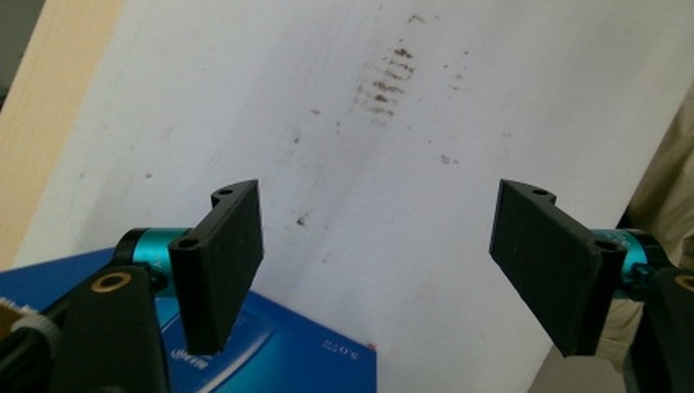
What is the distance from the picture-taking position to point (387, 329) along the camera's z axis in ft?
1.092

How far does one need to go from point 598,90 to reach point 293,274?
0.320 meters

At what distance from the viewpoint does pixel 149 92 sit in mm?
343

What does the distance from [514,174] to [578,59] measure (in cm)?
11.4

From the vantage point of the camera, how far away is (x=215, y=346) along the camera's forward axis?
0.077m

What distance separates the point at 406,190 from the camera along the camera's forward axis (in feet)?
1.072

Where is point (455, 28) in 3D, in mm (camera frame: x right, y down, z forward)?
(98, -151, 318)

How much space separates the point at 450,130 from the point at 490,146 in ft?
0.125

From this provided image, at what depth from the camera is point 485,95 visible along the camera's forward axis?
1.044 ft

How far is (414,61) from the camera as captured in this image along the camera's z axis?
32.2cm

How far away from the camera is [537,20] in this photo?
312mm

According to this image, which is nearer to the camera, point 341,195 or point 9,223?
point 341,195

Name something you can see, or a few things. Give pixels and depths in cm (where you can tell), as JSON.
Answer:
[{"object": "brown smudges", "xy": [385, 81], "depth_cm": 32.5}, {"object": "blue box", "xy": [270, 347]}]

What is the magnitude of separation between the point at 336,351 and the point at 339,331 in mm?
38

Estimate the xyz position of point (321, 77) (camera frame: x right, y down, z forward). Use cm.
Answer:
(-2.4, -11.0, 33.0)

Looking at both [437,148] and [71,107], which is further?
[71,107]

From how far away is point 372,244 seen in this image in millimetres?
331
